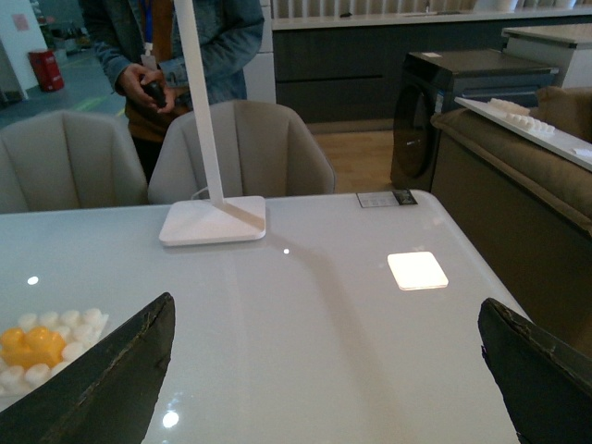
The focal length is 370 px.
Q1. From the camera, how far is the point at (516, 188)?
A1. In this image, the depth of the point at (516, 188) is roughly 1305 mm.

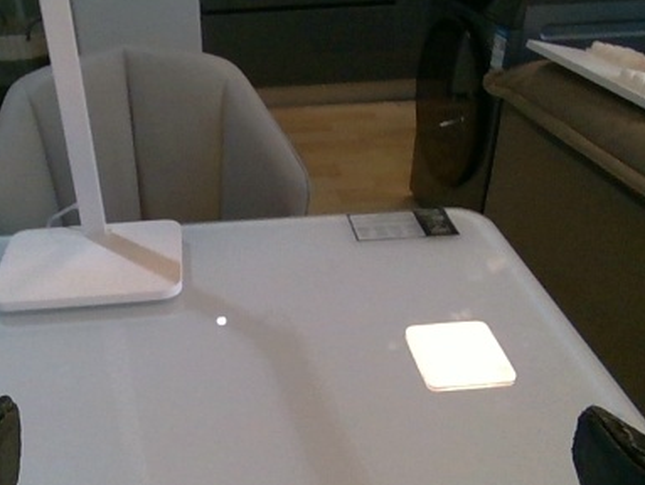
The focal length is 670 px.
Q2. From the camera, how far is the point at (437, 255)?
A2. In this image, the depth of the point at (437, 255) is roughly 857 mm.

